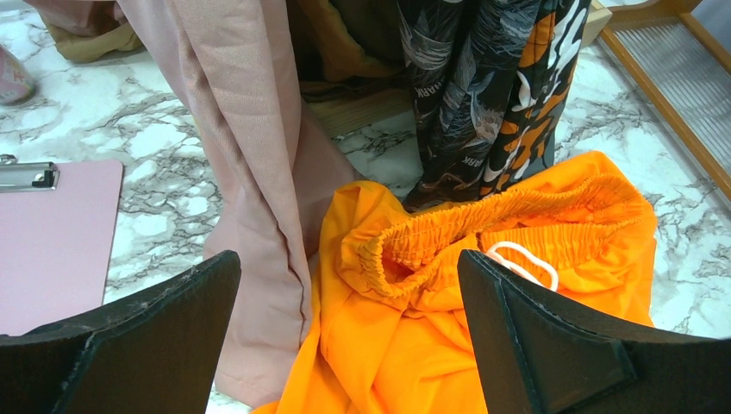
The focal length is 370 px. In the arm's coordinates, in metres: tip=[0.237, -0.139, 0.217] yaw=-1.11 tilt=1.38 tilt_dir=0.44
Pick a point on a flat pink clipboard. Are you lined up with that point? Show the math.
Flat pink clipboard: at (52, 241)
Where the gripper would land if lowered straight down: (337, 332)
Error right in the image ≈ -0.264 m
Error up in the image ≈ 0.086 m
Image right, in the arm's axes = (cos(yaw), sin(yaw)) = (cos(-1.11), sin(-1.11)) = (0.445, -0.896)
Image up, in the arm's axes = (-sin(yaw), cos(yaw)) = (0.896, 0.445)
Move = error right × image right + error up × image up = -0.264 × (0.445, -0.896) + 0.086 × (0.896, 0.445) = (-0.040, 0.275) m
Goal = tip + move = (0.237, -0.139) + (-0.040, 0.275) = (0.197, 0.136) m
Distance to move = √((-0.040)² + 0.275²) = 0.278 m
Lined up (within 0.02 m)? 0.278 ≥ 0.02, so no
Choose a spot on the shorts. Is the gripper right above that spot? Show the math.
Shorts: at (448, 345)
Where the gripper would land if lowered straight down: (337, 332)
Error right in the image ≈ 0.089 m
Error up in the image ≈ -0.006 m
Image right, in the arm's axes = (cos(yaw), sin(yaw)) = (cos(-1.11), sin(-1.11)) = (0.445, -0.896)
Image up, in the arm's axes = (-sin(yaw), cos(yaw)) = (0.896, 0.445)
Move = error right × image right + error up × image up = 0.089 × (0.445, -0.896) + (-0.006) × (0.896, 0.445) = (0.034, -0.082) m
Goal = tip + move = (0.237, -0.139) + (0.034, -0.082) = (0.271, -0.221) m
Distance to move = √(0.034² + (-0.082)²) = 0.089 m
Lined up (within 0.02 m)? 0.089 ≥ 0.02, so no
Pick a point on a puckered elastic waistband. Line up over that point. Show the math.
Puckered elastic waistband: at (483, 220)
Where the gripper would land if lowered straight down: (337, 332)
Error right in the image ≈ 0.117 m
Error up in the image ≈ 0.087 m
Image right, in the arm's axes = (cos(yaw), sin(yaw)) = (cos(-1.11), sin(-1.11)) = (0.445, -0.896)
Image up, in the arm's axes = (-sin(yaw), cos(yaw)) = (0.896, 0.445)
Move = error right × image right + error up × image up = 0.117 × (0.445, -0.896) + 0.087 × (0.896, 0.445) = (0.130, -0.066) m
Goal = tip + move = (0.237, -0.139) + (0.130, -0.066) = (0.367, -0.205) m
Distance to move = √(0.130² + (-0.066)²) = 0.146 m
Already lined up (within 0.02 m)? 0.146 ≥ 0.02, so no
